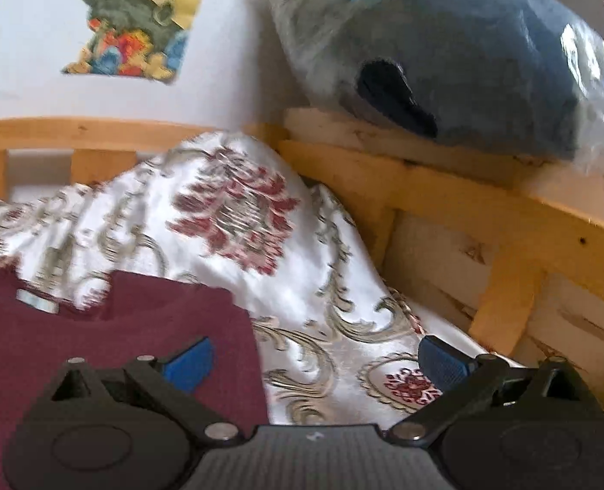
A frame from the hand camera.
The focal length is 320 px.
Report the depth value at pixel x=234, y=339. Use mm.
191
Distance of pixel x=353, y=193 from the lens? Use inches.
15.8
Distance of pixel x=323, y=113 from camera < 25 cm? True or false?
false
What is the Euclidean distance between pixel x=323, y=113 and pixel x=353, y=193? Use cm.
19.9
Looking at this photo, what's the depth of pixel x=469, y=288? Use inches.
11.4
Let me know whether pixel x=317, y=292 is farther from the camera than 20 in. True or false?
false
